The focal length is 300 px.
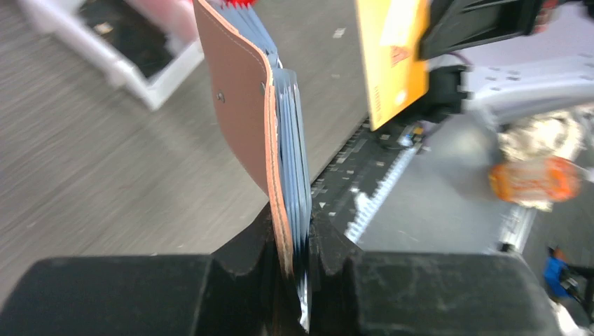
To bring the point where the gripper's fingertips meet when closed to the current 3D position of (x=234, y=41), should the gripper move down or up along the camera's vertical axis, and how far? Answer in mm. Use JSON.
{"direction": "up", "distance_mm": 71}

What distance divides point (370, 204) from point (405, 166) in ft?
0.420

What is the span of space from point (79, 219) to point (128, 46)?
22.1 centimetres

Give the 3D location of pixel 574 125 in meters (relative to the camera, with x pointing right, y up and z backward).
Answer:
(0.756, 0.121, -0.817)

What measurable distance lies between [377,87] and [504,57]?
28.80 inches

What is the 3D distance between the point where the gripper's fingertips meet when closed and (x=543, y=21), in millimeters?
206

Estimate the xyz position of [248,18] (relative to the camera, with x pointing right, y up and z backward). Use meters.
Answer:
(-0.023, 0.073, -0.144)

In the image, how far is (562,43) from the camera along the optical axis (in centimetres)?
63.1

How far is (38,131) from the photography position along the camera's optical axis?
0.334 meters

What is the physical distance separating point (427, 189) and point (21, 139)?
671 mm

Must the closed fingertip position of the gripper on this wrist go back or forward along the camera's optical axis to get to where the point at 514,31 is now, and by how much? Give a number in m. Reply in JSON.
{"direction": "forward", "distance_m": 0.053}

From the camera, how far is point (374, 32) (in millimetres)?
161

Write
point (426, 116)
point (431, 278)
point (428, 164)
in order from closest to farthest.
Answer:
1. point (431, 278)
2. point (426, 116)
3. point (428, 164)

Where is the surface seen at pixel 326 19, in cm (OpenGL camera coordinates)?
(5.6, 28.2, -56.6)

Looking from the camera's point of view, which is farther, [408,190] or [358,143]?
[408,190]

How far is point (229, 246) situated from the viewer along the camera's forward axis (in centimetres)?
8.8

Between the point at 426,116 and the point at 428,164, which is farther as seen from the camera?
the point at 428,164

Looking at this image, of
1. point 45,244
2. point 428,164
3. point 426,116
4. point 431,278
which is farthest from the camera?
point 428,164

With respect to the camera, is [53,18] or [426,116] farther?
[426,116]

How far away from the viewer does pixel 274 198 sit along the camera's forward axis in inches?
3.97

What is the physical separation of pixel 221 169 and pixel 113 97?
6.40 inches

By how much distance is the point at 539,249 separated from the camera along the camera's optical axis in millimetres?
2564

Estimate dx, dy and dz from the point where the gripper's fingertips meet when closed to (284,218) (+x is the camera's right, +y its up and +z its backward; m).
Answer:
(-0.002, 0.002, 0.050)

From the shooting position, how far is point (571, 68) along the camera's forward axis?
0.433 m

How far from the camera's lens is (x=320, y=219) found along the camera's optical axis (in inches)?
4.47

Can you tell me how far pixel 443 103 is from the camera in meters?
0.503

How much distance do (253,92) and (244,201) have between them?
33.8 centimetres
